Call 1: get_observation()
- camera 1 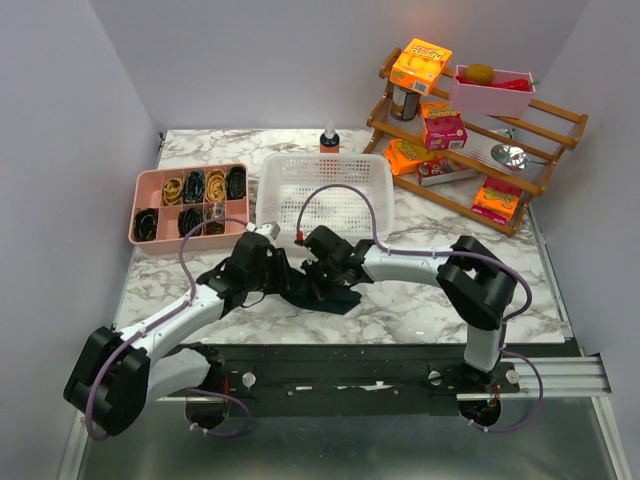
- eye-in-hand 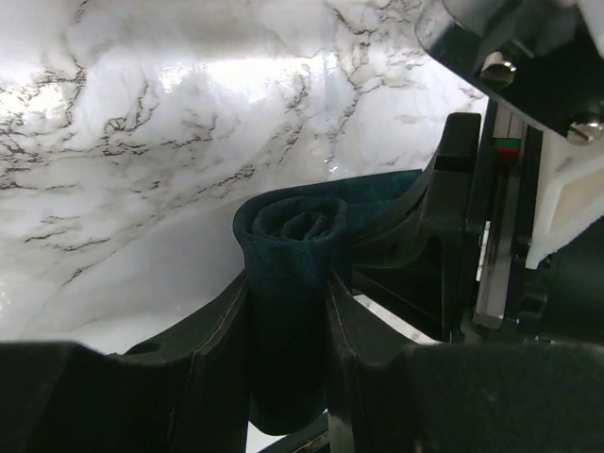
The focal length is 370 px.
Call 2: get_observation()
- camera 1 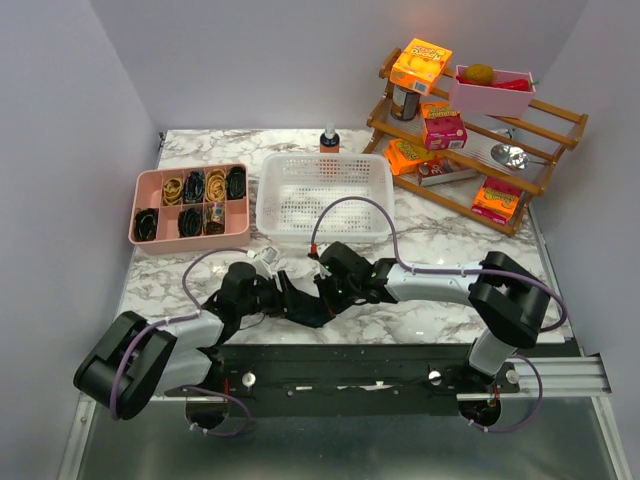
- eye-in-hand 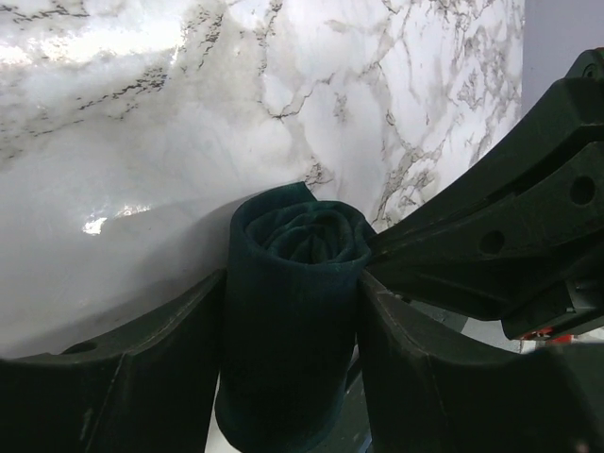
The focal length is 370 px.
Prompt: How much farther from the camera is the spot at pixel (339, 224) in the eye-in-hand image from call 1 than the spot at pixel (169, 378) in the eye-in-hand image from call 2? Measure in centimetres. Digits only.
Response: 6.0

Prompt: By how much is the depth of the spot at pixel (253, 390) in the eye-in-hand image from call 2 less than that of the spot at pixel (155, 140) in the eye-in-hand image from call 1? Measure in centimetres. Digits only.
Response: 3.6

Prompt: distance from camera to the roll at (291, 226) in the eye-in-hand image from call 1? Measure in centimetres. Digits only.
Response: 15.5

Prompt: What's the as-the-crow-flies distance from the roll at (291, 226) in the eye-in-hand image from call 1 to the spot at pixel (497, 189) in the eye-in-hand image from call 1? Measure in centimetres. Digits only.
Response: 7.9

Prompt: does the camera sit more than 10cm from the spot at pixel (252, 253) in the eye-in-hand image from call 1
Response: Yep.

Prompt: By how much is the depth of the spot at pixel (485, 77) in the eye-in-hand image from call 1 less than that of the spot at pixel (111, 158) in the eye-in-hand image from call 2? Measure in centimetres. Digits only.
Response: 4.5

